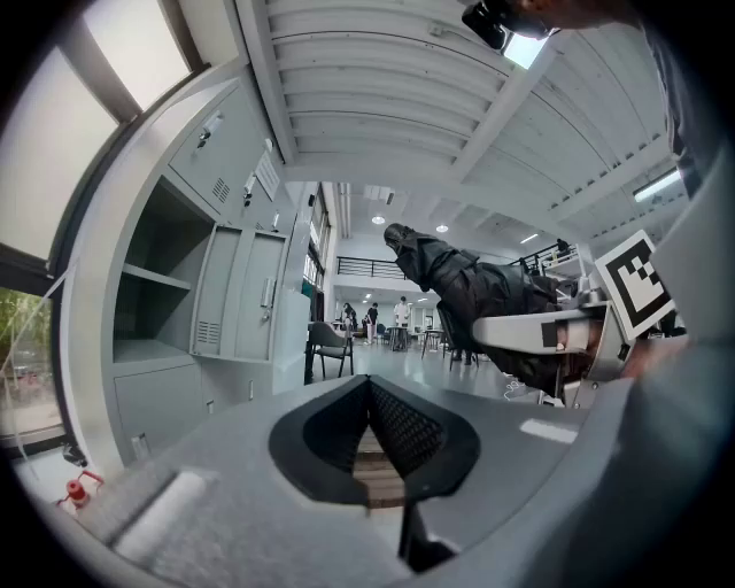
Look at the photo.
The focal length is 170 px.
Question: what is distance of the point at (450, 156) to the camera
Answer: Maybe 1.50 m.

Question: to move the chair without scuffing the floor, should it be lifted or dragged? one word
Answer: Lifted

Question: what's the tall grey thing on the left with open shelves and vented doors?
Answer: It's a metal locker cabinet.

Question: depth check: the umbrella at (477, 291) beyond the point at (347, 216)?
Answer: nope

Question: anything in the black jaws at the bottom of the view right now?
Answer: No, there is nothing between the black jaws.

Question: How far away from the viewer does the point at (374, 225) sit?
Answer: 5.52 m from the camera.

